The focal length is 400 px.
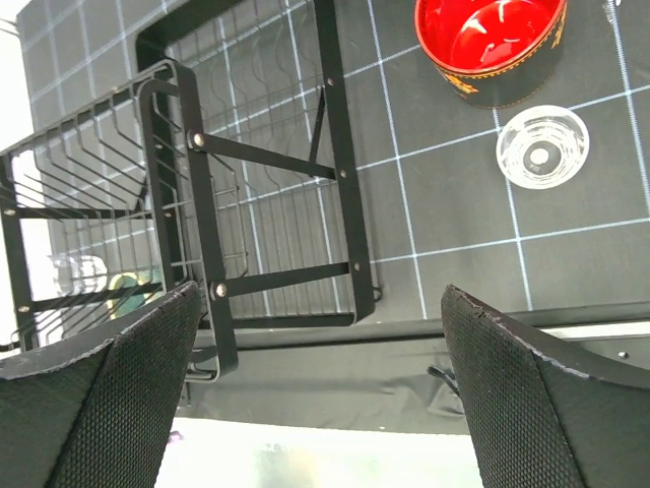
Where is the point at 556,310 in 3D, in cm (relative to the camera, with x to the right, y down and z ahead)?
(21.6, 6.3, 37.2)

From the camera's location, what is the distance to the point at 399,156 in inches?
17.07

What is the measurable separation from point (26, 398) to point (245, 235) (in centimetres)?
49.0

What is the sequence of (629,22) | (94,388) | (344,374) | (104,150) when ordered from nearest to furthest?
(94,388)
(629,22)
(344,374)
(104,150)

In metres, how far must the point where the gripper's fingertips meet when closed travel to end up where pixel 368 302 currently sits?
0.28

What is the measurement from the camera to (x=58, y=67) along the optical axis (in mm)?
746

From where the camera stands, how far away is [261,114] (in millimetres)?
521

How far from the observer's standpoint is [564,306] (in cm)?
36.7

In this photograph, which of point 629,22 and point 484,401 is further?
point 629,22

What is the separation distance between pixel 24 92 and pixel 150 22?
1.613 ft

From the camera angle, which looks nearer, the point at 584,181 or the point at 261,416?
the point at 584,181

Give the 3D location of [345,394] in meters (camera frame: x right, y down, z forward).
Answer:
(0.023, 0.183, 0.481)

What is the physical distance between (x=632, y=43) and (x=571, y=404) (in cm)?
38.9

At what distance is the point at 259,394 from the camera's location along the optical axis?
54.8 centimetres

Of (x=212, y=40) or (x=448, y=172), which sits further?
(x=212, y=40)

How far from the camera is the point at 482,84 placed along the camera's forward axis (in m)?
0.31

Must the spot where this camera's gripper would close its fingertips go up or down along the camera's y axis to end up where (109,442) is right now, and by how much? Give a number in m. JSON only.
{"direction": "down", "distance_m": 0.026}

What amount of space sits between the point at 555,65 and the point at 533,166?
0.300 feet

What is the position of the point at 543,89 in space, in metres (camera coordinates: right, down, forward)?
(0.200, -0.142, 0.363)

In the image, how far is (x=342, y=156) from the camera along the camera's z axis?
408 mm

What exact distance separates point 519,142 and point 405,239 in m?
0.15

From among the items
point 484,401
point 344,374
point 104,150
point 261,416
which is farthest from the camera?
point 104,150

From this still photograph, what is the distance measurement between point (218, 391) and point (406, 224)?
14.77 inches

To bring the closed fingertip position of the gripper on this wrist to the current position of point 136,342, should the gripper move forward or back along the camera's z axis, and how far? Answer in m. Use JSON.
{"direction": "back", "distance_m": 0.050}

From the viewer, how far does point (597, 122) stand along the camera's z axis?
34.5cm

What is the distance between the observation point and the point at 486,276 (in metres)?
0.40

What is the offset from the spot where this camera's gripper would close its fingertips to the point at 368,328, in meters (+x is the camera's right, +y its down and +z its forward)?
(0.052, 0.082, 0.320)
